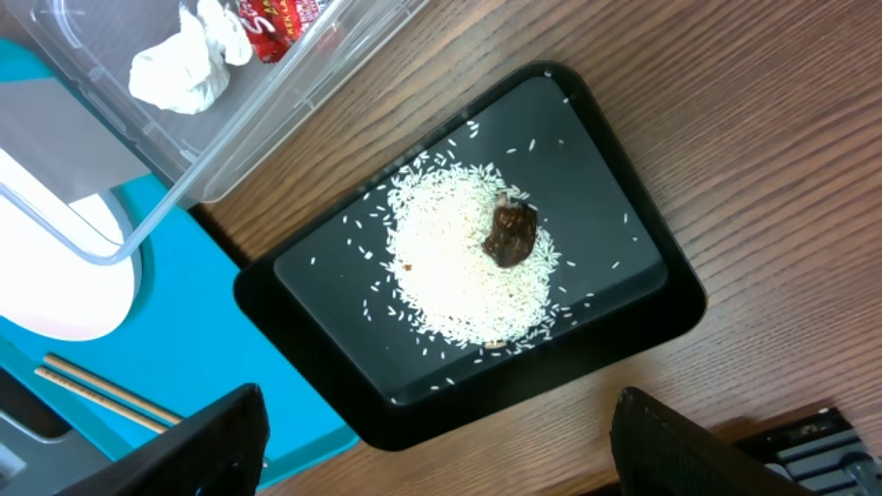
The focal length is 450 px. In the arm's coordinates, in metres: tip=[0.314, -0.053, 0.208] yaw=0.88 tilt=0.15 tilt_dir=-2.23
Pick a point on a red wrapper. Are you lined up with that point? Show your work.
Red wrapper: at (277, 19)
Where the gripper would land: (488, 162)
Gap right in the image ≈ -0.123 m
Gap up in the image ≈ 0.083 m
Image right, in the arm's axes = (cos(yaw), sin(yaw)) = (cos(0.88), sin(0.88)) = (0.637, 0.771)
Image up, in the arm's axes = (-sin(yaw), cos(yaw)) = (-0.771, 0.637)
Move = gap right × image right + gap up × image up = -0.123 × (0.637, 0.771) + 0.083 × (-0.771, 0.637) = (-0.142, -0.042) m
New position = tip + move = (0.314, -0.053) + (-0.142, -0.042) = (0.172, -0.095) m
Distance to move = √((-0.142)² + (-0.042)²) = 0.148 m
Lined up (within 0.02 m)? 0.148 ≥ 0.02, so no
